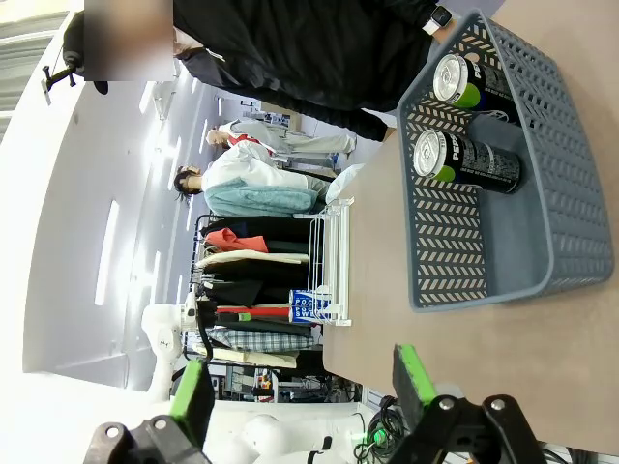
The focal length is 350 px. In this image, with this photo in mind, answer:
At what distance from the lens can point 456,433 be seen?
0.09 m

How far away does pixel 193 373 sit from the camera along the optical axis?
0.12 m

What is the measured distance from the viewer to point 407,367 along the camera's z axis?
0.12 meters

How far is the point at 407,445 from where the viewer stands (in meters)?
0.08

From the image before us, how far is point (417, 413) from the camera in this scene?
3.98 inches

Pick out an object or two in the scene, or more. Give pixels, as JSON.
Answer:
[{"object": "basket", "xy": [484, 280]}]

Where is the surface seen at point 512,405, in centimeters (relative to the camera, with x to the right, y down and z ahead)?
(6.1, 4.8, 8.3)

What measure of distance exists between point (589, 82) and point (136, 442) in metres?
0.47

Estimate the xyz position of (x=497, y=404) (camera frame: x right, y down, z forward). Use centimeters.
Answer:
(5.7, 4.7, 8.5)

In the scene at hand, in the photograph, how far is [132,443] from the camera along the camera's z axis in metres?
0.08

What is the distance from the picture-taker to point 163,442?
0.264 ft

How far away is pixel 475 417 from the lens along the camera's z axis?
0.291 ft
